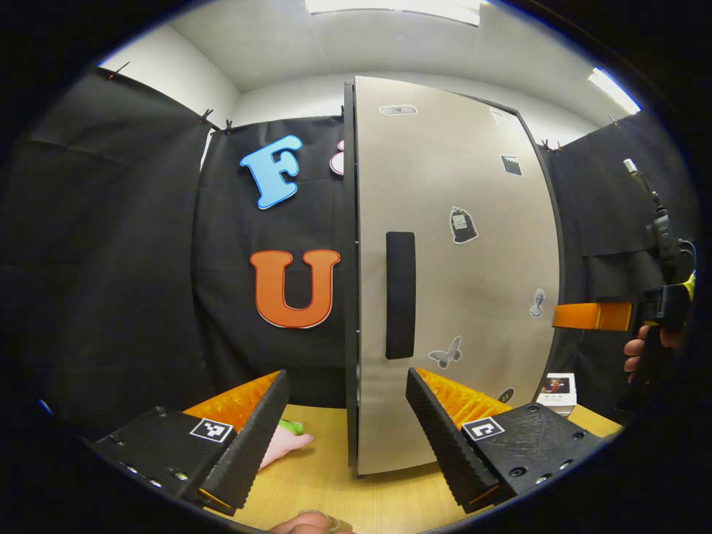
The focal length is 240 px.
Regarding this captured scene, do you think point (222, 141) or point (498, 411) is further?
point (222, 141)

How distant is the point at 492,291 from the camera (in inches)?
11.85

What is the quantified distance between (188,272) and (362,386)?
740 mm

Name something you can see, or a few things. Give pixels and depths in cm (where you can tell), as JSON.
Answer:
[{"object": "cabinet door", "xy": [458, 282], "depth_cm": 30.1}, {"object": "desk", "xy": [325, 482]}]

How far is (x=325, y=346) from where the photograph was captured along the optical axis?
714 millimetres

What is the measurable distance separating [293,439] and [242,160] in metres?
1.08

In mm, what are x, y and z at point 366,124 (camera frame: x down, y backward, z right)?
(-255, -312, 18)

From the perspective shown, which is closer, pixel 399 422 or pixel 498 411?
pixel 498 411

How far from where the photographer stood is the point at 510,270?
30.3cm

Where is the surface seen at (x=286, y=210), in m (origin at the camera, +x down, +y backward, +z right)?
(-0.225, -0.781, -0.241)

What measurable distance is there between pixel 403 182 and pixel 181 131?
93.0cm

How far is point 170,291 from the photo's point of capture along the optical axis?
60.0 cm

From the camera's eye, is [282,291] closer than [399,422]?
No

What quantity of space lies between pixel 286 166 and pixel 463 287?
0.80 metres

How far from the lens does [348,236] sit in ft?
0.98

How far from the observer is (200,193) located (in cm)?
75.4

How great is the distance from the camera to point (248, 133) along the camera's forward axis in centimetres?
81.3

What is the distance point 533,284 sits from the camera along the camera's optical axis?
0.30 metres
